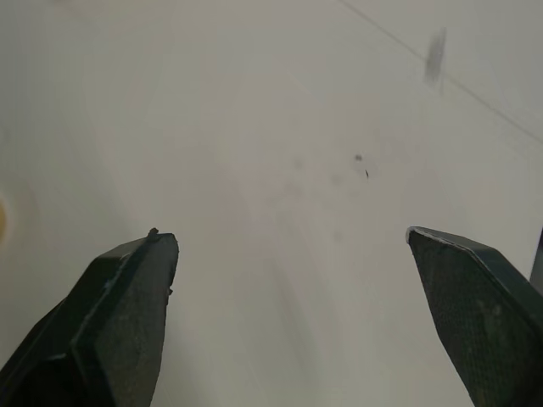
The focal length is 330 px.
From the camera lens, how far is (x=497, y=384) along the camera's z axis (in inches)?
2.45

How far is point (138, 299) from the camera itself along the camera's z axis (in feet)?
0.226

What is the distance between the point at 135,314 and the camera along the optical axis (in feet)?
0.219

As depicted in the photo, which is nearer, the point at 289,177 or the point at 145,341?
the point at 145,341

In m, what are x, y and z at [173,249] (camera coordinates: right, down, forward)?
(-0.029, 0.013, 0.099)

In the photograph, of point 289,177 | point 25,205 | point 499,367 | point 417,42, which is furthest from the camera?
point 417,42

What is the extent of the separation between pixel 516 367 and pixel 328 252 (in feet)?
0.398

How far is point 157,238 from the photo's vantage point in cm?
8.7

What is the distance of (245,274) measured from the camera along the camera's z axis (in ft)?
0.535

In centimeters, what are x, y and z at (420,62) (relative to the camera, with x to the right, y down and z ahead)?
(11.4, -11.0, 25.5)

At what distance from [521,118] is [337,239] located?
203 mm

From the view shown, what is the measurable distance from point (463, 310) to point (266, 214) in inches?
4.61

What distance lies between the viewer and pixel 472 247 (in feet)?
0.235

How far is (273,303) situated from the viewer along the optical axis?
161 millimetres

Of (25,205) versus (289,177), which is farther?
(289,177)

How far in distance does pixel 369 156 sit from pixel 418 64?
0.103m

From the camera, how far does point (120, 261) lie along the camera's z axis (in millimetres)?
69

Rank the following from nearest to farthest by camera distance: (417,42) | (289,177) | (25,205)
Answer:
(25,205), (289,177), (417,42)

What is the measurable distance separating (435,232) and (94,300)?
8.1cm

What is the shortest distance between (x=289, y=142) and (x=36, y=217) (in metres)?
0.134

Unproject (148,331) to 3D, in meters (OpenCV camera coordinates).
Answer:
(-0.027, 0.028, 0.073)

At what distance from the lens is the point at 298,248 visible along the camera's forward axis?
6.92 inches
